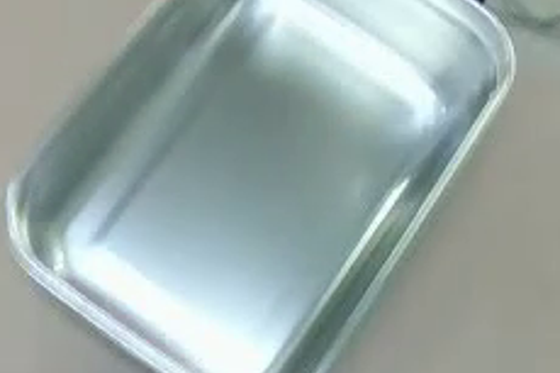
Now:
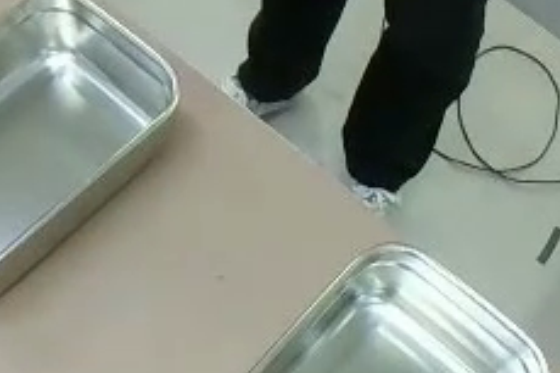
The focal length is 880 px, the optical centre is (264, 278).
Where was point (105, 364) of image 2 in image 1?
out of view
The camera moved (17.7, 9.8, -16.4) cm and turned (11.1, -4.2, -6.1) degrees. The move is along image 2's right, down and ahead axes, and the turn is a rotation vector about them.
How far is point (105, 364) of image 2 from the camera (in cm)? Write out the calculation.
Match in image 1: out of view, so can't triangulate
Depth by eye ≈ 48.8 cm
